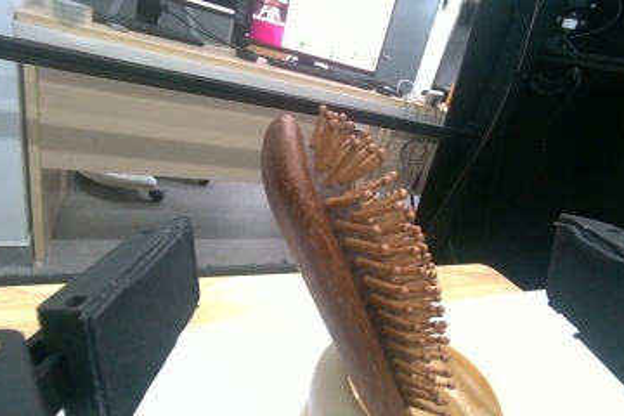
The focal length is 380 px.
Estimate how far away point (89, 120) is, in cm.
111.3
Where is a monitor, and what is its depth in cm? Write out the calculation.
Position in the image: (328, 32)
Opposite edges: (245, 37), (385, 37)
Size in the image = 385 - 245 = 140 px
Actual size ≈ 61.7 cm
Depth = focal length × actual size / size in the image = 380 × 61.7 / 140 = 167.5 cm
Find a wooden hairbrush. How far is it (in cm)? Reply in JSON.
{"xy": [354, 238], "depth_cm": 10.3}
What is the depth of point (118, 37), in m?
1.04
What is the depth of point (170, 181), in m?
1.98
